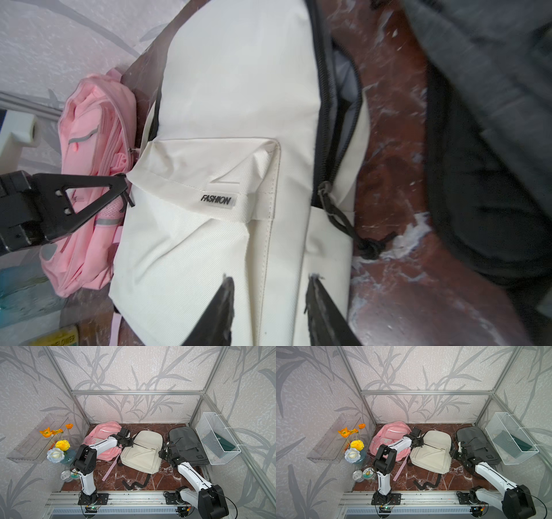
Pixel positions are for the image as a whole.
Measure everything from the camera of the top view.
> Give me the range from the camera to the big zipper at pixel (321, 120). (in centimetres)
16 cm
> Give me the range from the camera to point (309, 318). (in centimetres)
9 cm
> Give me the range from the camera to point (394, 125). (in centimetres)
17 cm
